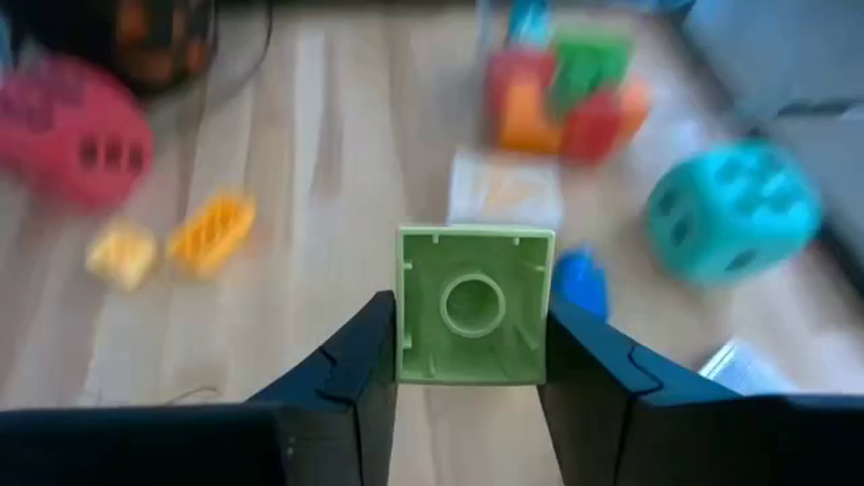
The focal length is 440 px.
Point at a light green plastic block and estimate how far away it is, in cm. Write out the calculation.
Position in the image: (473, 304)
Opposite edges: (472, 384), (475, 226)
Span in pixels = √((475 − 472)² + (384 − 226)²) = 158 px
Physical span ≈ 3.4 cm
Depth = focal length × physical span ÷ span in pixels = 440 × 3.4 ÷ 158 = 9.5 cm
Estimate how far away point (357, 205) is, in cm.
37.6
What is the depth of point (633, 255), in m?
0.37
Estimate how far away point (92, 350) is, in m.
0.30
